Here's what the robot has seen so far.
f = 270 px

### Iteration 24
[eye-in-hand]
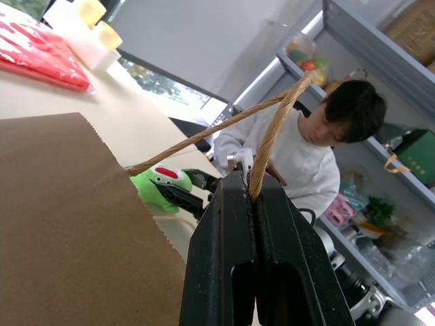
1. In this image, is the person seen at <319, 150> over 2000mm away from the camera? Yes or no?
no
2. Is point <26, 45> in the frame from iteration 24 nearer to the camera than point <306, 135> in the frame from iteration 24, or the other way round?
point <26, 45> in the frame from iteration 24
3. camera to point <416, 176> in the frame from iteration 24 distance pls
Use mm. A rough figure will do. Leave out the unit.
1206

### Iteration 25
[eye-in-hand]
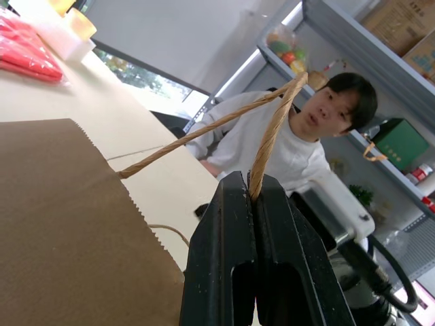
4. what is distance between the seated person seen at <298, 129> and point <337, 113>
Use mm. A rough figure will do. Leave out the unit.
129
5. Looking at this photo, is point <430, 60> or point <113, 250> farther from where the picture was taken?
point <430, 60>
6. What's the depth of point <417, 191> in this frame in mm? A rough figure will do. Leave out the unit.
1253
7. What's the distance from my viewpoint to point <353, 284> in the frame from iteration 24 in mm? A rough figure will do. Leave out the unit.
334
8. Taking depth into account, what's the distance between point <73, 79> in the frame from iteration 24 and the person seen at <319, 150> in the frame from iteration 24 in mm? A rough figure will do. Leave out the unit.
789
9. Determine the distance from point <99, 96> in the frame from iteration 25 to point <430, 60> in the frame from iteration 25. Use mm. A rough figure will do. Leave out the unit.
1377
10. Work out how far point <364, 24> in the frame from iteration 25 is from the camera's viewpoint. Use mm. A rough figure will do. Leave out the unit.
1291
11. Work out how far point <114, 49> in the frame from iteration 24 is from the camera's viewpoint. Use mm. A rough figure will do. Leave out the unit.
600
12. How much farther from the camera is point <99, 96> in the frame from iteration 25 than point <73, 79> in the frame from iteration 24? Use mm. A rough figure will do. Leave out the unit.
100
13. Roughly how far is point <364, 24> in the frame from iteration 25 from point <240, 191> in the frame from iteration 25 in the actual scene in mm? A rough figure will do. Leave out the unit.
1569
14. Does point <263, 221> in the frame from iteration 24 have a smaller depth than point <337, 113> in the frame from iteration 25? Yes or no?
yes
